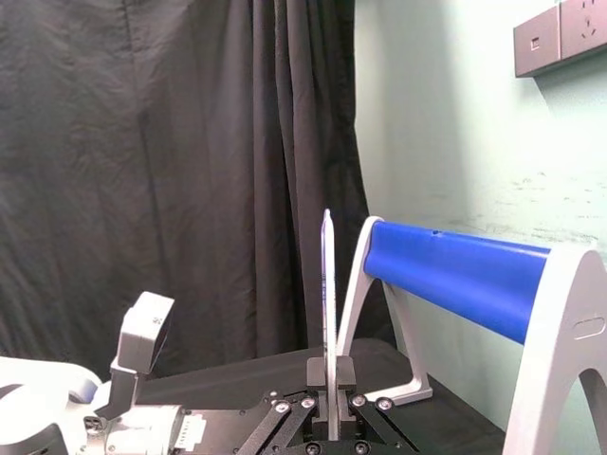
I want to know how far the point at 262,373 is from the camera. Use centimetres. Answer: Somewhere near 66.1 centimeters.
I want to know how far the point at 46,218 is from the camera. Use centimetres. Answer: Somewhere near 117.8 centimeters.
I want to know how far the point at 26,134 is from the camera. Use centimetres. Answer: Somewhere near 115.6 centimeters.
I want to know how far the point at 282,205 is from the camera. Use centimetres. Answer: Somewhere near 101.7 centimeters.
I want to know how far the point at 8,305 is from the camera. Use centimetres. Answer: Somewhere near 119.8 centimeters.
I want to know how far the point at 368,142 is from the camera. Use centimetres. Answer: Somewhere near 127.8 centimeters.
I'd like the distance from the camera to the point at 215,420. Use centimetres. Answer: Its depth is about 32.5 centimeters.
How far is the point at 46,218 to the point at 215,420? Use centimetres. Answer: Close to 115.4 centimeters.
